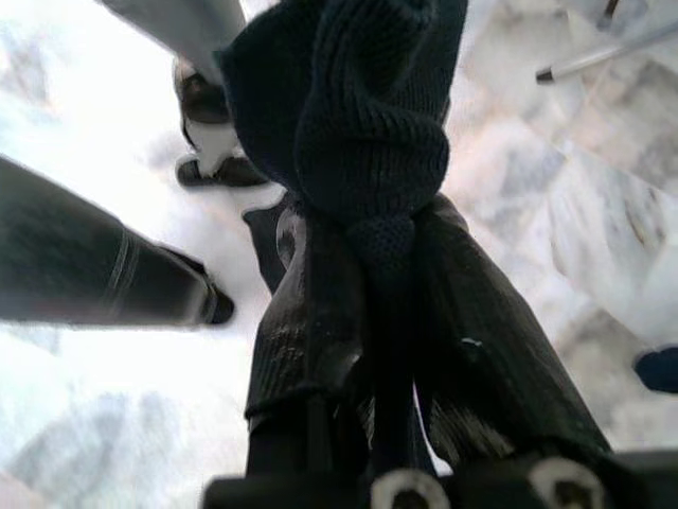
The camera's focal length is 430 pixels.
[request] What's the depth to point (x=574, y=34) in mm?
[reply] 1016 mm
[request] Depth estimate for point (x=466, y=129), please. I need it in mm.
[reply] 944 mm
[request] Need depth of point (x=377, y=160) from the camera. I need it in mm.
[reply] 66 mm
[request] Point (x=466, y=129) from point (x=371, y=263), distance in mm?
[reply] 957 mm
[request] Tell me the distance from the camera to point (x=475, y=58). I need it in mm.
[reply] 968 mm
[request] What's the 3D distance point (x=551, y=353) to point (x=377, y=160) in mm?
[reply] 44 mm
[request] From the camera, how far is point (x=538, y=278) in mm?
[reply] 936 mm
[request] Has point (x=551, y=353) got more than 200 mm of space between it and the camera? Reply YES or NO.
[reply] NO
